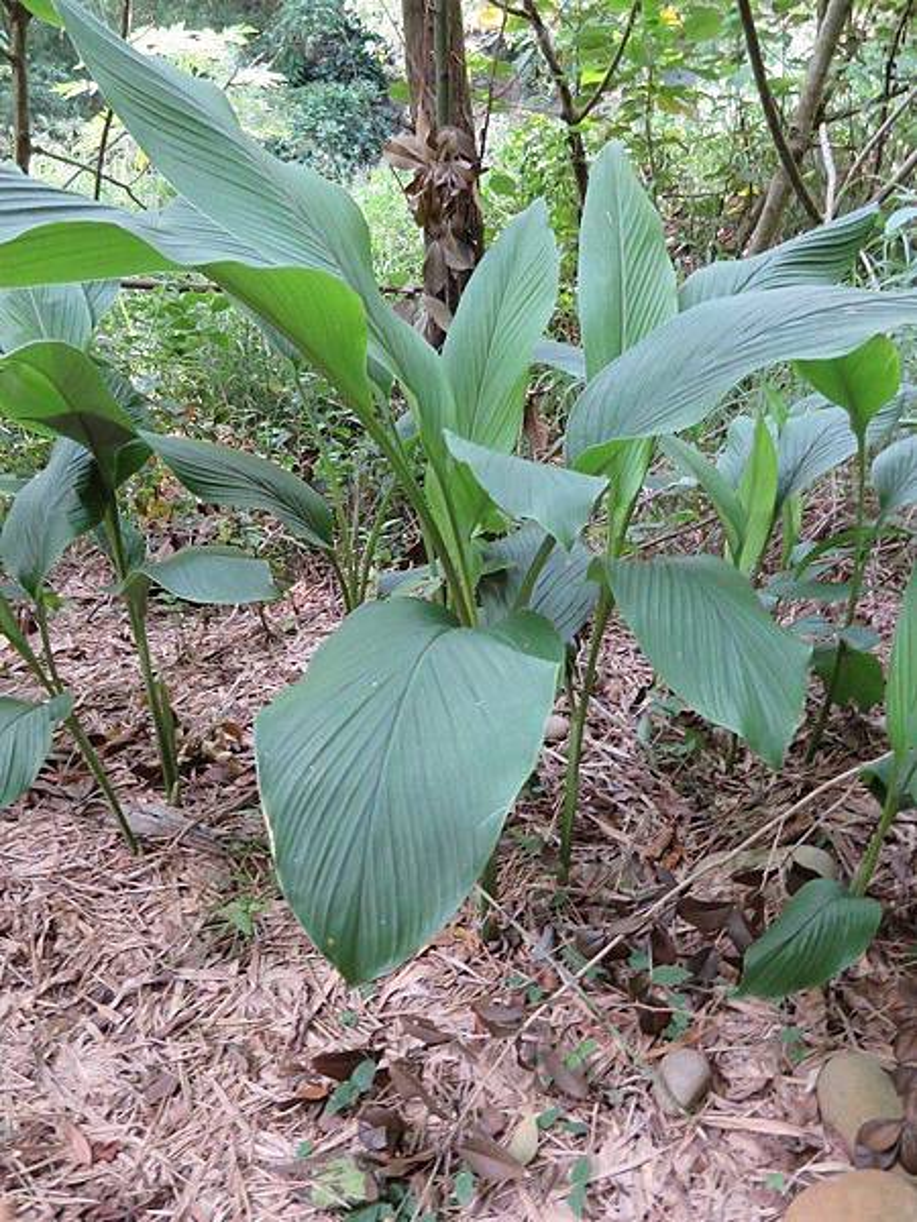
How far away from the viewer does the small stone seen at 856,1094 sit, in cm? It's roughly 111.5 centimeters from the lens.
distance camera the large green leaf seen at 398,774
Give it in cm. I'd say 95.2 centimeters.
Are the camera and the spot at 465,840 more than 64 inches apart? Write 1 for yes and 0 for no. 0
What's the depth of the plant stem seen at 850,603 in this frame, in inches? That's 55.0 inches.
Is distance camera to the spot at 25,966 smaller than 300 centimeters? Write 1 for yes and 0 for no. 1
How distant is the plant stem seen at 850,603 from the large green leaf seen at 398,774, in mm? About 679 millimeters, straight-line.
